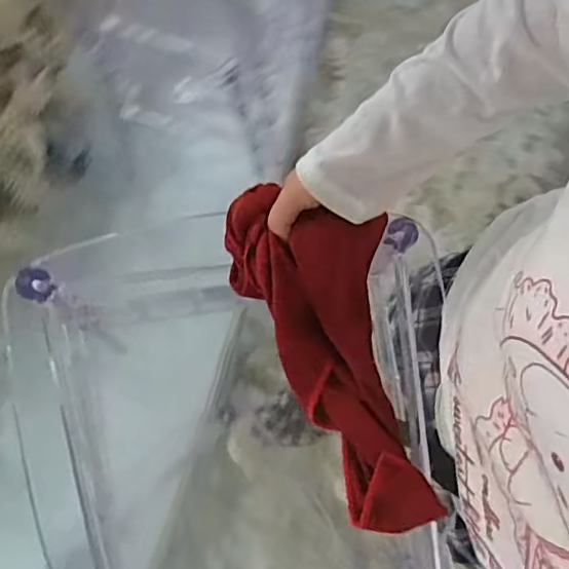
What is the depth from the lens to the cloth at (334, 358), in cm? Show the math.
Edge pixels: (307, 210), (370, 530)
Actual size parallel to the image plane ≈ 26.8 cm
Size in the image = sqrt((370 - 307)^2 + (530 - 210)^2) = 326 px
Focal length ≈ 570 px
Distance from the camera = focal length * actual size / size in the image = 570 * 26.8 / 326 = 46.9 cm
